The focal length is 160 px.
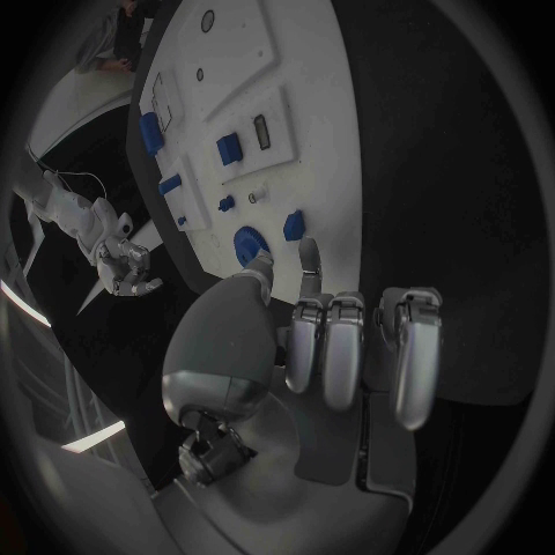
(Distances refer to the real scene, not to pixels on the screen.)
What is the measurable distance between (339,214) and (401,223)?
5.2cm

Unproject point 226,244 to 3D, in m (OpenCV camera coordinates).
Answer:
(-0.090, -0.048, 0.252)

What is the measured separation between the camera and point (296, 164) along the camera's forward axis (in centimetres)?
11.8

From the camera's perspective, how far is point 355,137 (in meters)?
0.082

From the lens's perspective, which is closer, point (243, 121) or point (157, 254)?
point (243, 121)

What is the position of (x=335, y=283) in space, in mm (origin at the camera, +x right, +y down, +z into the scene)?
(62, 4, 165)

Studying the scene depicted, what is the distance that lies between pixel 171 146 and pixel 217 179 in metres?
0.139

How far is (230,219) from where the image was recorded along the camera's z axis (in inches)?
8.25

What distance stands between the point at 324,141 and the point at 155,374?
160.0cm

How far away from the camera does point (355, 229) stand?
12.0cm

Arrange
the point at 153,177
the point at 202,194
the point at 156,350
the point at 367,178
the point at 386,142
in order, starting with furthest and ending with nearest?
the point at 156,350
the point at 153,177
the point at 202,194
the point at 367,178
the point at 386,142

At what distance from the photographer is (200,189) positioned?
0.211m

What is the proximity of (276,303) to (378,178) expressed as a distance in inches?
8.30

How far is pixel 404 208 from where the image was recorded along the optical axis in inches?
3.56

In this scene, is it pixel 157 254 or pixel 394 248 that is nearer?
pixel 394 248

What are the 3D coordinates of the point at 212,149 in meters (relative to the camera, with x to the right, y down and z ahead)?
(-0.077, -0.119, 0.145)

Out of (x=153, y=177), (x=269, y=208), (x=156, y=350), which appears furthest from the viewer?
(x=156, y=350)

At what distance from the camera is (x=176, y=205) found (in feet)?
0.850

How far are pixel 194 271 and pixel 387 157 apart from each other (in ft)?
1.686

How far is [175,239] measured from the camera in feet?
1.416

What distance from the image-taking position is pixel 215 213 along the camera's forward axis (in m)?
0.222

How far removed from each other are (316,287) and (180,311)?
4.891 ft
